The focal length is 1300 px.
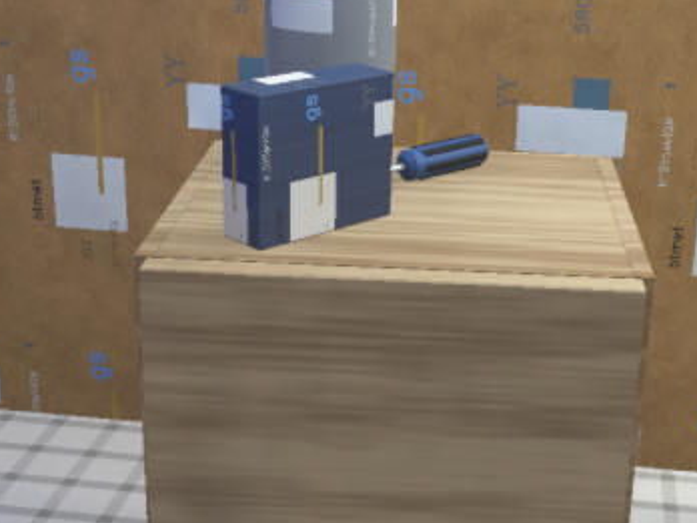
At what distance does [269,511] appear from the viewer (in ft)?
1.982

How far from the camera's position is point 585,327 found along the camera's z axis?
1.832ft

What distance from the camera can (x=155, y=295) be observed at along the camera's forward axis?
571mm

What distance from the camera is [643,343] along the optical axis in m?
0.574

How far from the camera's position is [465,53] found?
996mm

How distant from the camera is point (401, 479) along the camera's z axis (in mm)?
592

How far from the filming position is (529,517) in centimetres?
59.4
